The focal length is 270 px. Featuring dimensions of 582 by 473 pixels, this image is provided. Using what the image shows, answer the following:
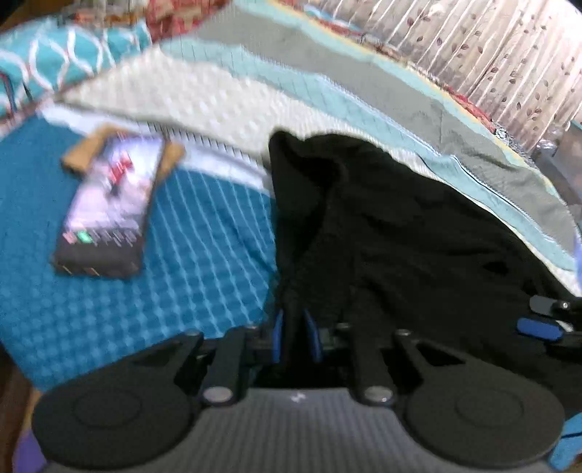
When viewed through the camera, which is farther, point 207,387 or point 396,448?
point 207,387

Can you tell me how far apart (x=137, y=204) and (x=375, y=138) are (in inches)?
17.06

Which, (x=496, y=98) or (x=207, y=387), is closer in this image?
(x=207, y=387)

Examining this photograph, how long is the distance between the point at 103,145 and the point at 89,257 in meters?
0.13

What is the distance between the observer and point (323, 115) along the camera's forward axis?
0.44 metres

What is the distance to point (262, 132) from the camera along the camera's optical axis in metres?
0.32

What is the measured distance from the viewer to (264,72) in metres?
0.46

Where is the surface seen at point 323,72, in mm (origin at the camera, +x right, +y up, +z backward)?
(58, 383, -495)

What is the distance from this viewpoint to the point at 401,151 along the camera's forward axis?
1.520 ft

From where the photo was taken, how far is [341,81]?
499 mm

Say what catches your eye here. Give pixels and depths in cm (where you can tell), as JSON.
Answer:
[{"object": "patterned bedspread", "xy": [226, 98], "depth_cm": 36.2}, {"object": "phone", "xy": [108, 211], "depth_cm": 16.8}, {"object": "teal cover", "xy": [174, 276], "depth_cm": 16.6}, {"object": "curtain", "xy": [490, 54]}, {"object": "black pants", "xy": [400, 226]}]

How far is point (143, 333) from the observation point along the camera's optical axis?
0.445ft

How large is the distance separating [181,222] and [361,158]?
21.4 cm

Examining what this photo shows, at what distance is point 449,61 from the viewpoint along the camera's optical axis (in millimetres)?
915

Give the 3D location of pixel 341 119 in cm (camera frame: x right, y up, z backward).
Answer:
(8.2, 24.4, -46.3)

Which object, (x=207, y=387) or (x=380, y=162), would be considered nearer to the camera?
(x=207, y=387)

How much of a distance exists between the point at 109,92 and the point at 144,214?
30.1cm

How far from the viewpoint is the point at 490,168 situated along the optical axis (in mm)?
550
